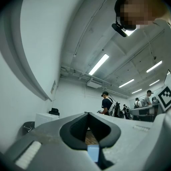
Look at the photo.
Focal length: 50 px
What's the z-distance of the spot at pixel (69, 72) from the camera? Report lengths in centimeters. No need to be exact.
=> Around 277 centimeters.
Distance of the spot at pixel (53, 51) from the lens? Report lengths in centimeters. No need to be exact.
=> About 89 centimeters from the camera.
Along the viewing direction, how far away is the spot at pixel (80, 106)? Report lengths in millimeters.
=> About 2690 millimeters from the camera.
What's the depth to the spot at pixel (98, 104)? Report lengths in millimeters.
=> Somewhere near 3268 millimeters.
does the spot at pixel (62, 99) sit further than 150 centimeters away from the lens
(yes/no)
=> yes
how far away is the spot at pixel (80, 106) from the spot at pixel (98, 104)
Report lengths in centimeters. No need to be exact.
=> Close to 136 centimeters.
